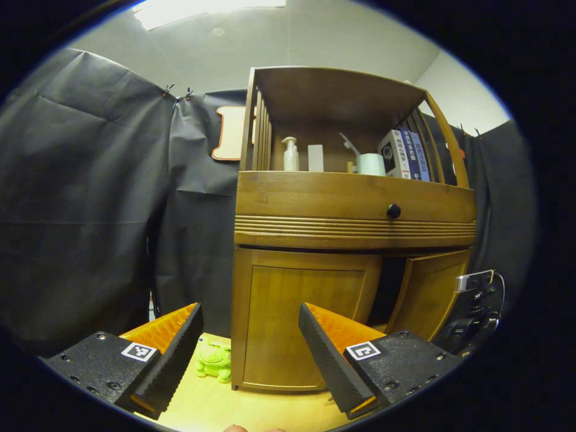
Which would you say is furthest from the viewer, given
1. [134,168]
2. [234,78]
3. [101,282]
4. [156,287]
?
[234,78]

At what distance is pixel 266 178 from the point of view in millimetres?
316

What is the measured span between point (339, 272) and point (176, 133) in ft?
2.693

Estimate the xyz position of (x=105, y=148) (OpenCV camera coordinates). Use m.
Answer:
(-0.504, -0.232, 0.329)

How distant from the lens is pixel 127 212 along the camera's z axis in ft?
1.330

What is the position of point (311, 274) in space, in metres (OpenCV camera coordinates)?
(0.044, 0.113, 0.317)

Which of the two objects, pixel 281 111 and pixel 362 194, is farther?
pixel 281 111

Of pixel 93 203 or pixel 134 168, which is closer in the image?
pixel 93 203

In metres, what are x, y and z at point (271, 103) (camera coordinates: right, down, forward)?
(-0.038, -0.460, 0.583)

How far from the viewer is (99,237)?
0.311 meters

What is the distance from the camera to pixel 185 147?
0.652 metres

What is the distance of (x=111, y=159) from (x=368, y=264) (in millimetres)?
698

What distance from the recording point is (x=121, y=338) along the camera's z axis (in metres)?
0.049

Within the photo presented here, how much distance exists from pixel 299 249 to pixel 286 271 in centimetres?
5.0

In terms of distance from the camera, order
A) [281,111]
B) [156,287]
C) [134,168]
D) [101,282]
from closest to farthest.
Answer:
[101,282]
[134,168]
[156,287]
[281,111]

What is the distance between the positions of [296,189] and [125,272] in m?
0.527

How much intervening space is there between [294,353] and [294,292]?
177 millimetres

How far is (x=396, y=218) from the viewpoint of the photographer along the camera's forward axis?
285mm

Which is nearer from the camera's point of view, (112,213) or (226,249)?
(112,213)

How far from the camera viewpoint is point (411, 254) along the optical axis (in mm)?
297

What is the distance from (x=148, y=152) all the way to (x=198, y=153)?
8.58 inches

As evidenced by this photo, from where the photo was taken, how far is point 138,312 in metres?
0.435

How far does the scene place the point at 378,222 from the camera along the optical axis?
29.6 cm
